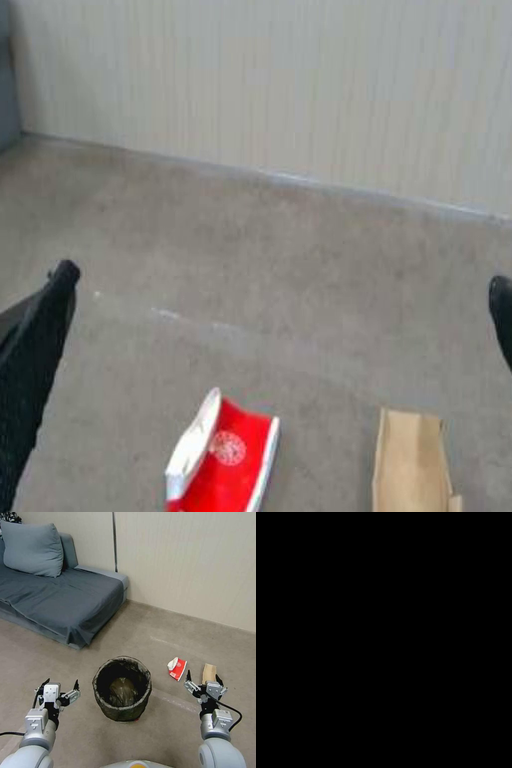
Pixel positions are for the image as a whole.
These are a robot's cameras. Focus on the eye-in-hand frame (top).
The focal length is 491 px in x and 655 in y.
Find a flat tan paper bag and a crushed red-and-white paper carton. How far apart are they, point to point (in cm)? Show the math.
Flat tan paper bag: pixel (412, 508), depth ≈ 47.1 cm
Crushed red-and-white paper carton: pixel (219, 486), depth ≈ 50.3 cm
Gap in the image plane ≈ 18.8 cm
Depth gap = 50.3 - 47.1 = 3.2 cm
Straight-line distance = √(gap in the image plane² + depth gap²) = √(18.8² + 3.2²) = 19.1 cm
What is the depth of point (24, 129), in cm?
113.2
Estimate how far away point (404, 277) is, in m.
0.82
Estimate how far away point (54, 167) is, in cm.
103.6
